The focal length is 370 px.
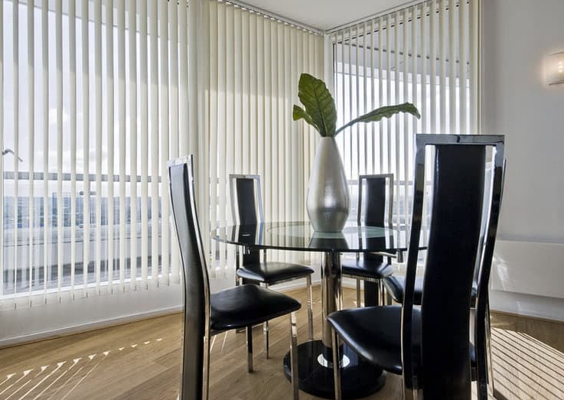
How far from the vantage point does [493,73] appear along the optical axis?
3.11 meters

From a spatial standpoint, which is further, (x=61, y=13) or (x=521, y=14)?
(x=521, y=14)

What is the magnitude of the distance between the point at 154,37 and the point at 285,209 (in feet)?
6.32

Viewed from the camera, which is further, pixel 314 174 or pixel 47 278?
pixel 47 278

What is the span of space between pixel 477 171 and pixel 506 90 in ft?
8.56

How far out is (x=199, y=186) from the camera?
3104 mm

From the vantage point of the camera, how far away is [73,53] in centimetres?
247

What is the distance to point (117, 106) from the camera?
105 inches

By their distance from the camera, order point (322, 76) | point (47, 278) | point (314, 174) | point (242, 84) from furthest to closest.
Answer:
point (322, 76) > point (242, 84) > point (47, 278) > point (314, 174)

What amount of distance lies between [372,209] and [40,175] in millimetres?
2328

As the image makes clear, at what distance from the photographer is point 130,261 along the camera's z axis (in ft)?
8.83

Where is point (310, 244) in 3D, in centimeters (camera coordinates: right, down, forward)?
(11, 18, 149)

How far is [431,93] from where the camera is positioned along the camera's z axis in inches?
133

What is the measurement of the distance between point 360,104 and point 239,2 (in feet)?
5.06

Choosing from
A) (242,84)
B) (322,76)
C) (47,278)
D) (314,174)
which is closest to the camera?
(314,174)

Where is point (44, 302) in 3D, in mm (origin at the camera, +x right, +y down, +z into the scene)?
(-1559, 671, 2335)

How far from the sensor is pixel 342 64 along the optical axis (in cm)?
402

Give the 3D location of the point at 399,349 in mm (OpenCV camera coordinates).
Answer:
(355, 456, 1114)

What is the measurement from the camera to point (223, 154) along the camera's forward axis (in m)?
3.25

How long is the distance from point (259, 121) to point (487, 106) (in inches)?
77.8

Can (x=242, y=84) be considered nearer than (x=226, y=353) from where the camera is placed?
No

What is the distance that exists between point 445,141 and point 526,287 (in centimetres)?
248

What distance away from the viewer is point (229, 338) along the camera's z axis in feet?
7.97
